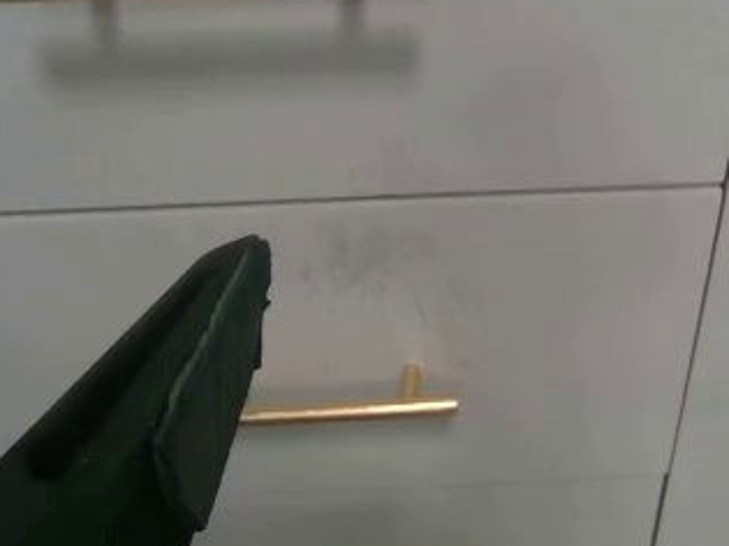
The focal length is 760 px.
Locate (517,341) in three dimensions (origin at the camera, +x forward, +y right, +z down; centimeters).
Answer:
(42.1, 8.6, 3.8)

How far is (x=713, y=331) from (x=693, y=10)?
0.19 meters

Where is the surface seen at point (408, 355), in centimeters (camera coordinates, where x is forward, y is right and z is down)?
(43.4, 2.6, 4.6)

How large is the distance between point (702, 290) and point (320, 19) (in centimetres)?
23.9

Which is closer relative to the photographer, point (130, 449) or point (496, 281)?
point (130, 449)

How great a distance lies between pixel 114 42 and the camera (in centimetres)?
32.6

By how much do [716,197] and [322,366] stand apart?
0.23 metres

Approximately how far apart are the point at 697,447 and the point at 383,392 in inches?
8.27

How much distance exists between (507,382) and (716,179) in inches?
6.68

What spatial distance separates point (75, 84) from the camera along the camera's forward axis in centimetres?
33.9

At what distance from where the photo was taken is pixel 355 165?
14.10 inches

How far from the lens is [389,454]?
49.3 cm

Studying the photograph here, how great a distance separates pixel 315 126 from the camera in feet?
1.14

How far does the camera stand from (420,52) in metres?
0.32

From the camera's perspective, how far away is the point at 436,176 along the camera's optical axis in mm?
359

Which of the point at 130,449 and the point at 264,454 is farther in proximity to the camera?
the point at 264,454

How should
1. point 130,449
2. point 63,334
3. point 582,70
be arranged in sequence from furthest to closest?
point 63,334 > point 582,70 > point 130,449

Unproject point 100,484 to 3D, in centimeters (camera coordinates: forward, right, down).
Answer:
(7.8, -2.4, 2.0)

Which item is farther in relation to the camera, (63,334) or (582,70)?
(63,334)

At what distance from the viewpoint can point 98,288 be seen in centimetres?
41.6

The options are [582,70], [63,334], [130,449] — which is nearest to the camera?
[130,449]

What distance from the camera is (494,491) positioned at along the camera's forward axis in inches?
20.13

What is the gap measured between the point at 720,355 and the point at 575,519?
0.586 feet
